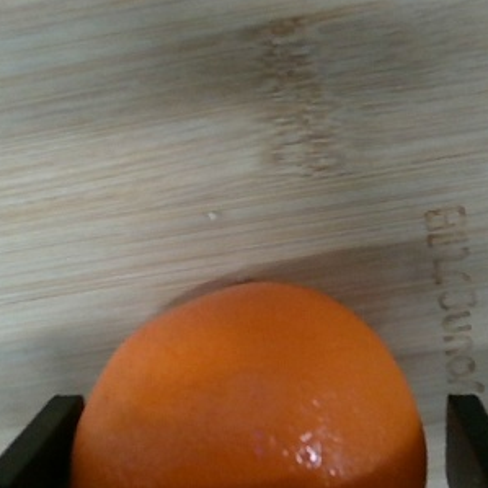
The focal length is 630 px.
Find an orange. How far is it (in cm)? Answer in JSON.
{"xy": [248, 426], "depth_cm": 11.7}
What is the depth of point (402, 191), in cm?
14.9
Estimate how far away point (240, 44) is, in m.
0.14
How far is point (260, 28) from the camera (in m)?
0.13
